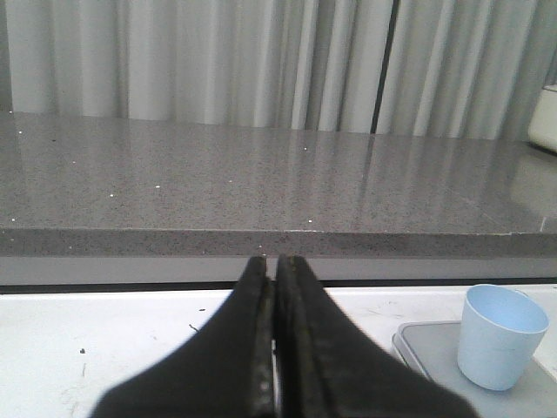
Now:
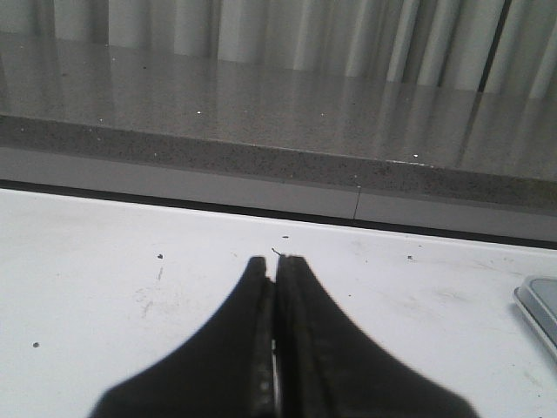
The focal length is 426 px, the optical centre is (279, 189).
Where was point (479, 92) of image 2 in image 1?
[372, 134]
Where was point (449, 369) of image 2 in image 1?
out of view
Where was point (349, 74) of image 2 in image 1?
[257, 123]
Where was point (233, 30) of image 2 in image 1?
[142, 92]
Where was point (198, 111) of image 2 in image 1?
[111, 194]
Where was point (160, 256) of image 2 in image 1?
[82, 350]
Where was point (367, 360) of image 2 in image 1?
on the gripper
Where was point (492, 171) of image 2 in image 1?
[371, 230]
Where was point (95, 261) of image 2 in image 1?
[19, 367]
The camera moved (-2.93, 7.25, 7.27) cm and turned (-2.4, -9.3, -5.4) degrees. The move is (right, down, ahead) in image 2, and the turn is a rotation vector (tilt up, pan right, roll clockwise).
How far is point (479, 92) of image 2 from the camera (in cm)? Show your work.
In image 1: (372, 134)
Lens distortion: small
With the camera's turn undone = (372, 134) rotated by (2.4, 9.3, 5.4) degrees = (455, 125)
Parallax in y = 125 - 92 = 33 px
Pixels from centre = 125 - 189 = -64 px
Depth = (focal length * move down - pixels from centre * move ahead) / parallax = (426 * 7.25 - (-64) * 7.27) / 33 = (3088.5 - (-465.28)) / 33 = 3553.78 / 33 = 107.7 cm
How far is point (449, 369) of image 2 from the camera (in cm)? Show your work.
In image 1: out of view, so can't triangulate
Estimated depth: about 34.7 cm
